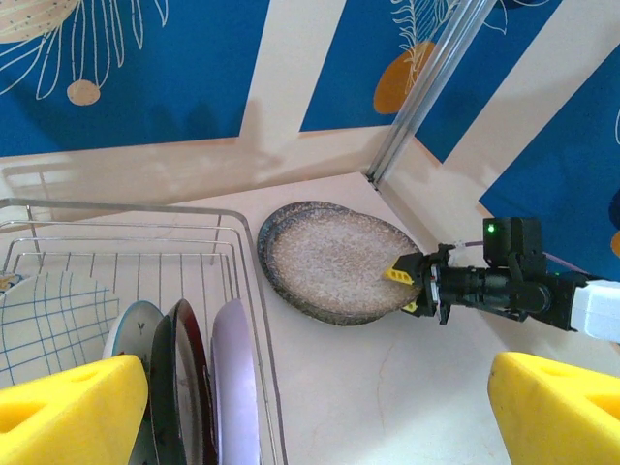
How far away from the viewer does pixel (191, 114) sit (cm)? around 56.8 cm
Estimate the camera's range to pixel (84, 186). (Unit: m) around 0.566 m
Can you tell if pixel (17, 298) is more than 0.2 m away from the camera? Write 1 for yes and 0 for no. 1
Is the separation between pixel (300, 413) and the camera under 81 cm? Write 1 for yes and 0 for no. 1
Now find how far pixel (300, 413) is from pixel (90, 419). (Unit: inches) around 19.0 in
